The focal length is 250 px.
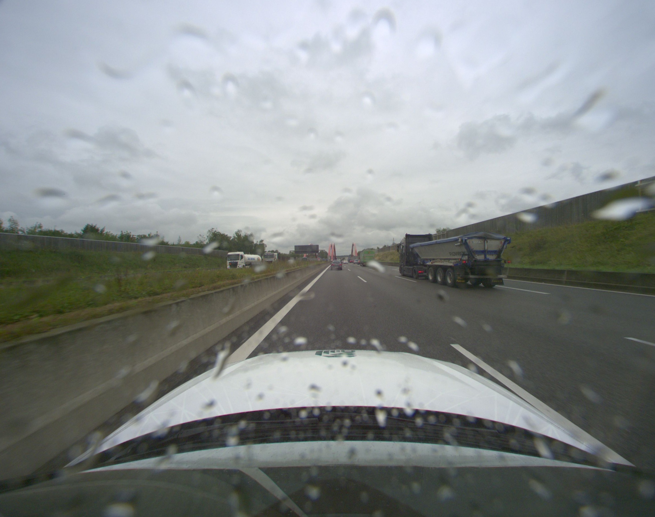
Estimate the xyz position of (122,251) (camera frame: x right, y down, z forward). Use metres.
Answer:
(-31.26, -0.79, 36.65)

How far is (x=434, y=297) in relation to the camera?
981cm

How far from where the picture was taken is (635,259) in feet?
46.2

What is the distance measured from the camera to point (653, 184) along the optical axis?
689 inches

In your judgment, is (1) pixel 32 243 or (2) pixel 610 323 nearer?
(2) pixel 610 323

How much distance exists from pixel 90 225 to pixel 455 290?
5125 centimetres

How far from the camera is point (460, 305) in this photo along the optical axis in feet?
27.4

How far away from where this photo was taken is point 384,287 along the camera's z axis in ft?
44.6

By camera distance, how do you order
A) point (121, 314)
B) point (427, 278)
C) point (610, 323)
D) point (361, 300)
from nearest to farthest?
point (121, 314) → point (610, 323) → point (361, 300) → point (427, 278)

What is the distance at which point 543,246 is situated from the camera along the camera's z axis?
22.3 metres

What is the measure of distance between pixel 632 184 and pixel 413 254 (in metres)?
17.0

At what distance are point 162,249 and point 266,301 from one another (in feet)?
153

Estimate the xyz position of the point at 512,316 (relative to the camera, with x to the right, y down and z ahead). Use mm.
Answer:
(4751, 1554, 6439)

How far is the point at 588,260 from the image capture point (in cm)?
1678

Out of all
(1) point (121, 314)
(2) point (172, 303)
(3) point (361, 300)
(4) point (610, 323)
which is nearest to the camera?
(1) point (121, 314)

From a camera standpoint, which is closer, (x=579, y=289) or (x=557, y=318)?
(x=557, y=318)

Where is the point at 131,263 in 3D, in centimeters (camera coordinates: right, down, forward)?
(-2728, 93, 3335)

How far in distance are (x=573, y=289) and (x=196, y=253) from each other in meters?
60.8

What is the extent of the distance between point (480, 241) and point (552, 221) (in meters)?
21.8

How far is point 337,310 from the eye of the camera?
24.1ft

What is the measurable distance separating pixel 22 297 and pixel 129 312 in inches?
105

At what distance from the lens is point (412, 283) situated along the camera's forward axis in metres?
16.0

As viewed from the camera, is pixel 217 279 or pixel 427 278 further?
pixel 427 278
